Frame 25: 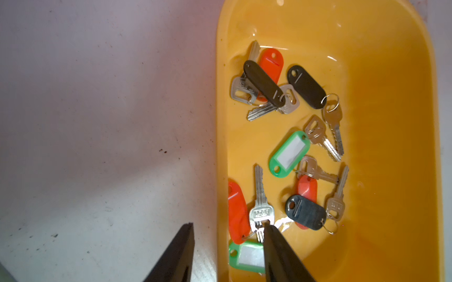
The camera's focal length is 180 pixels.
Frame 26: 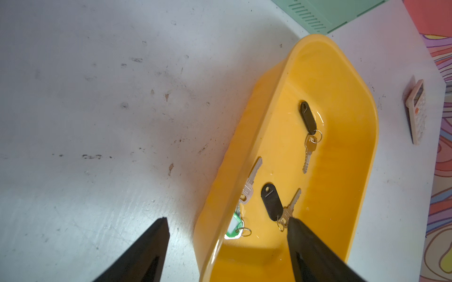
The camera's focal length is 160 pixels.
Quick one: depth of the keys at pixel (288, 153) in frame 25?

Close to 165mm.

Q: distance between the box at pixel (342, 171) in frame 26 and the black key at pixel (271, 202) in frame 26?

approx 100mm

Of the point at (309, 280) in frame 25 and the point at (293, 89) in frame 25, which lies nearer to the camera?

The point at (309, 280) in frame 25, by the look of it.

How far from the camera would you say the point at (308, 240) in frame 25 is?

Estimated at 174mm.

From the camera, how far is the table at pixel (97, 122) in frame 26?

Its depth is about 123mm.

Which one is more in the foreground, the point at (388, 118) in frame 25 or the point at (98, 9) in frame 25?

The point at (98, 9) in frame 25 sits closer.

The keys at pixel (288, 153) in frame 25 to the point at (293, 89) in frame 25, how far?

The distance is about 59mm.

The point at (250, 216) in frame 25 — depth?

It's 157mm away.

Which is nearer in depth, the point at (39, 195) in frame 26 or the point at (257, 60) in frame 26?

The point at (39, 195) in frame 26 is the nearer one.

